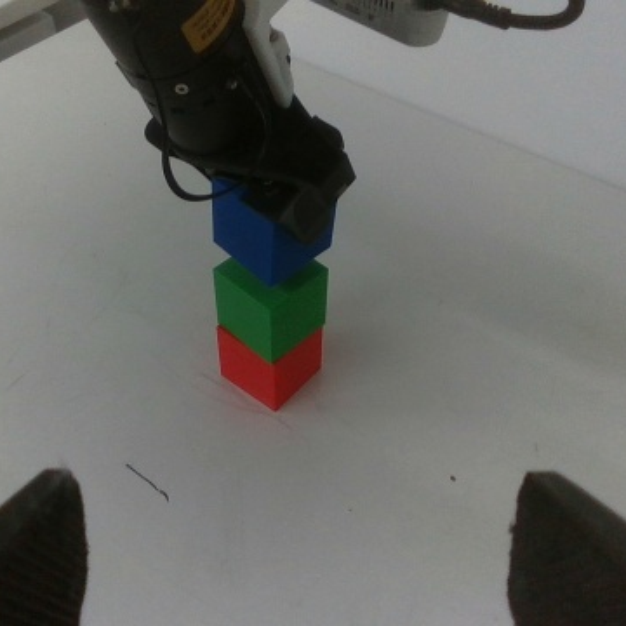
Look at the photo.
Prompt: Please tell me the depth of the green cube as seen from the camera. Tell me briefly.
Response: Somewhere near 17.8 inches.

